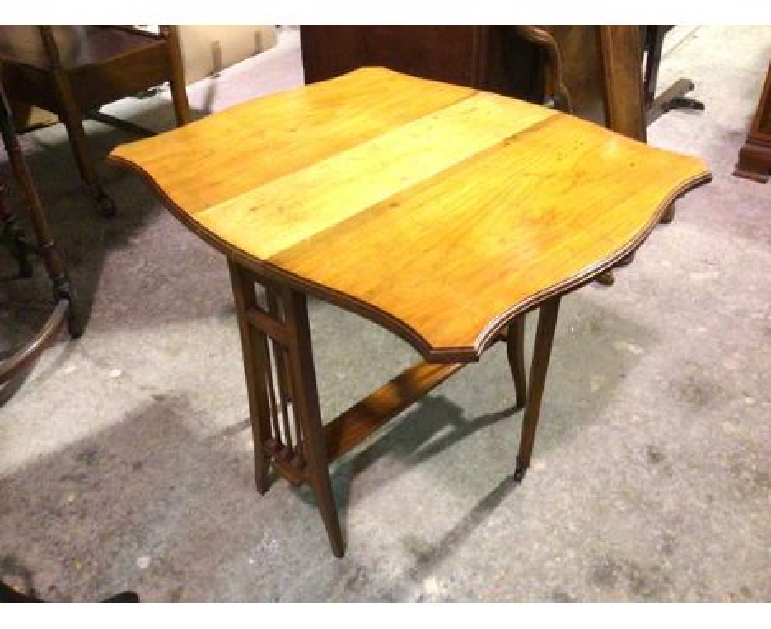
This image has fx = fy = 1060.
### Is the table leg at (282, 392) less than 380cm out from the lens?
yes

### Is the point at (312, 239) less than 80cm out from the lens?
no

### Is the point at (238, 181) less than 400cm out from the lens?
yes

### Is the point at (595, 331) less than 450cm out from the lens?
yes

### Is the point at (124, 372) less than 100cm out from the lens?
no

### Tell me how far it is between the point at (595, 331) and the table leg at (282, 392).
91.0cm

